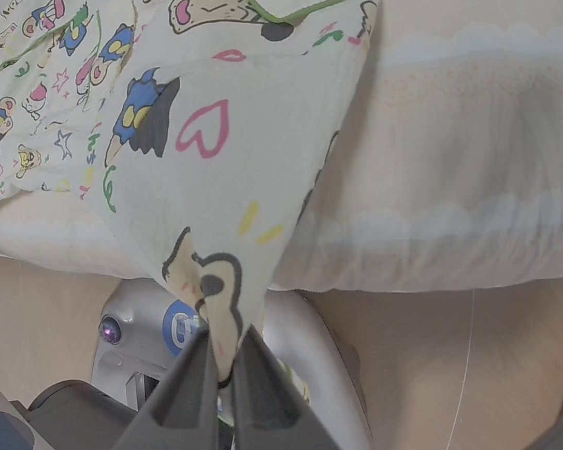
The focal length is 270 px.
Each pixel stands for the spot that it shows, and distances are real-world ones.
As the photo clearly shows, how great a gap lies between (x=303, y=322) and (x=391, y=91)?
0.30 m

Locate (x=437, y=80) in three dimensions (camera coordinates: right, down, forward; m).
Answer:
(0.073, -0.060, 0.104)

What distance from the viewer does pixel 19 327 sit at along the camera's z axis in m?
0.87

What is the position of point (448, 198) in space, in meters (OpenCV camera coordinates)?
(0.072, -0.009, 0.109)

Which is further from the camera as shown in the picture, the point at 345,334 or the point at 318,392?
the point at 345,334

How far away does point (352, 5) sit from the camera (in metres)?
0.09

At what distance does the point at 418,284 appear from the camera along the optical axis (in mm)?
122

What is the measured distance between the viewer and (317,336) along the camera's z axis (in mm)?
345

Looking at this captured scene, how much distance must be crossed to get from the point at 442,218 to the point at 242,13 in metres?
0.12

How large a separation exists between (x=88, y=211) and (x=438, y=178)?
0.22 m

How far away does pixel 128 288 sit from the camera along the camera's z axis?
361 mm

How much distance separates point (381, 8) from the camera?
0.11 m

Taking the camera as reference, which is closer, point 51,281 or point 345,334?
point 345,334

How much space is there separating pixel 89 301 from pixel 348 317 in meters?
0.76

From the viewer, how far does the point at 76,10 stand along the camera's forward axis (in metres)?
0.15

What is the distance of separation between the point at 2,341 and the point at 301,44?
6.349 feet

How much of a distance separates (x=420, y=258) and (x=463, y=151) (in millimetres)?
48

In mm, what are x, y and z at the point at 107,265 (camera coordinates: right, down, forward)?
(-135, 37, 184)

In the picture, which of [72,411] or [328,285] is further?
[72,411]

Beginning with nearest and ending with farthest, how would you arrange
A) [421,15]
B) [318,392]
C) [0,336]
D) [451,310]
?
1. [421,15]
2. [318,392]
3. [451,310]
4. [0,336]

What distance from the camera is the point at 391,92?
11.0 centimetres

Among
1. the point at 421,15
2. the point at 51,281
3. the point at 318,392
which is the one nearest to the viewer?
the point at 421,15

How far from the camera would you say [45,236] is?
0.19 m
